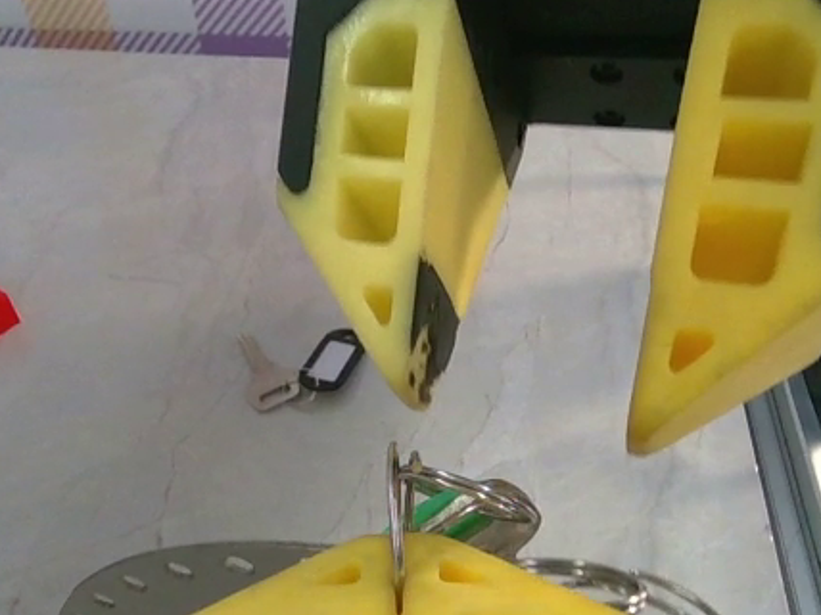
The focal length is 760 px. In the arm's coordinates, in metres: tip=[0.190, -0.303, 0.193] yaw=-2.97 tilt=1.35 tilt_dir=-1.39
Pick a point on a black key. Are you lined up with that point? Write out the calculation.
Black key: pixel (319, 364)
Where the gripper would land, going straight down: below the picture
Error right in the picture ~ -0.043 m
Error up in the picture ~ 0.206 m
Picture right, in the arm's axes = (cos(yaw), sin(yaw)) = (cos(-2.97), sin(-2.97)) = (-0.985, -0.171)
Picture up, in the arm's axes = (-sin(yaw), cos(yaw)) = (0.171, -0.985)
Move = error right * picture right + error up * picture up = -0.043 * (-0.985, -0.171) + 0.206 * (0.171, -0.985) = (0.078, -0.196) m
Target = tip + move = (0.190, -0.303) + (0.078, -0.196) = (0.268, -0.499) m
Length of the move = sqrt(0.078**2 + (-0.196)**2) = 0.211 m
Lined up (within 0.02 m)? 0.211 >= 0.02, so no
